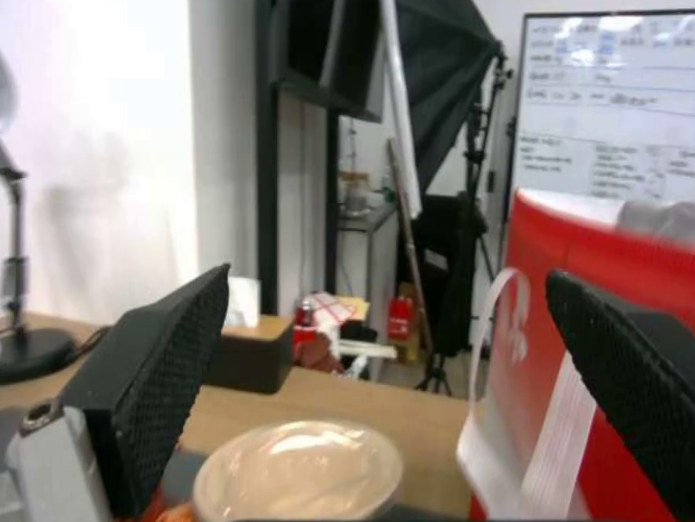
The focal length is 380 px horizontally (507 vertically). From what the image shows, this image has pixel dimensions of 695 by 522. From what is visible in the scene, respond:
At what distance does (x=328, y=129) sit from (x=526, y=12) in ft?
4.719

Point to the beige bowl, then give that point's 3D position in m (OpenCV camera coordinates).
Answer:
(298,471), at (-0.055, 0.177, 0.428)

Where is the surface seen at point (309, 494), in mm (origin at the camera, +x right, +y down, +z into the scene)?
(-40, 186, 404)

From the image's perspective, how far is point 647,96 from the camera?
1847mm

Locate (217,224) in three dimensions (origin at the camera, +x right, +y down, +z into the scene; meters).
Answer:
(-0.279, -0.059, 0.827)

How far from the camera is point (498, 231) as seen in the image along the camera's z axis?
2.230m

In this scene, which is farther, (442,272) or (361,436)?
(442,272)

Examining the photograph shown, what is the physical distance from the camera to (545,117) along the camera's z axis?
1988mm

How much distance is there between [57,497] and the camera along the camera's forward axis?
0.062m

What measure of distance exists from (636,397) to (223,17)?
2.799ft

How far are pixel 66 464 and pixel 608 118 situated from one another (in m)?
2.372

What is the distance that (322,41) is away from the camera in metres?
0.826

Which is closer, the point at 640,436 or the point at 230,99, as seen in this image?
the point at 640,436

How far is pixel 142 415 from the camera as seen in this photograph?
0.077 meters

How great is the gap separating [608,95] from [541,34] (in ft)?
1.326

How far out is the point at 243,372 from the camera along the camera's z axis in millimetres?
647

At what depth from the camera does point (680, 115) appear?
71.84 inches

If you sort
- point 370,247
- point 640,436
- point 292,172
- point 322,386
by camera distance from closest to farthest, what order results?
point 640,436, point 322,386, point 292,172, point 370,247
